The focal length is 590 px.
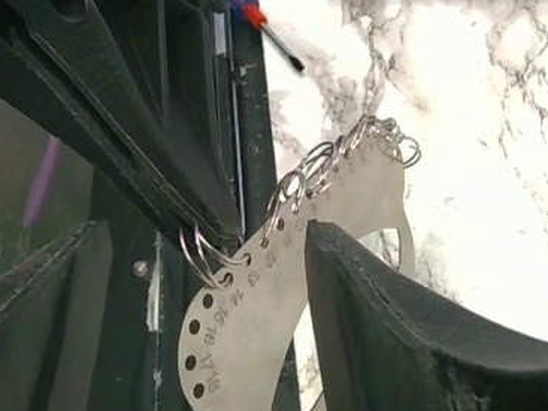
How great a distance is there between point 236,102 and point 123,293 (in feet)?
0.596

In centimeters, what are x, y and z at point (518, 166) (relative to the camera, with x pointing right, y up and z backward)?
(15.8, 2.6, -39.0)

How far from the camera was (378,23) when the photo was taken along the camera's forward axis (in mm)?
481

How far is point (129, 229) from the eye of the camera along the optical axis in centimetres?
45.2

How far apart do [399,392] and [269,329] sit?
0.121 m

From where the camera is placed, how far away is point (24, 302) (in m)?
0.091

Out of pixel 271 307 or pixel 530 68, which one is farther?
pixel 530 68

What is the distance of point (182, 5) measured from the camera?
0.608 ft

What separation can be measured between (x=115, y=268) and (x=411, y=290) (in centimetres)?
37.0

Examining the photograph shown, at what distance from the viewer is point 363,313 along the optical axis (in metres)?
0.091

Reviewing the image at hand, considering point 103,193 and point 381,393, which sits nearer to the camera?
point 381,393

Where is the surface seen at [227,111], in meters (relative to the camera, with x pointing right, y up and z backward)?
(-0.039, 0.079, -0.488)

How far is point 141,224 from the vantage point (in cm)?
45.1

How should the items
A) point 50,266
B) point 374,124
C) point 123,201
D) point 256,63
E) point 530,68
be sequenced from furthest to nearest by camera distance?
1. point 256,63
2. point 123,201
3. point 530,68
4. point 374,124
5. point 50,266

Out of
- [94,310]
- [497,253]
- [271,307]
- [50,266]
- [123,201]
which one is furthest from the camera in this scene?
[123,201]

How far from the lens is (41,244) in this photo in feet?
1.547

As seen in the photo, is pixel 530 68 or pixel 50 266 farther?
pixel 530 68

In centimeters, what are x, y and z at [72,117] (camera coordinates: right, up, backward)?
(-5.4, 2.4, -15.3)

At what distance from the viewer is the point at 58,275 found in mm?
104

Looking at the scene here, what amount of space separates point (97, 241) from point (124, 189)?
34 mm

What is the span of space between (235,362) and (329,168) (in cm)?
7.8

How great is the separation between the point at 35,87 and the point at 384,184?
0.145 meters

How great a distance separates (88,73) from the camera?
5.77 inches
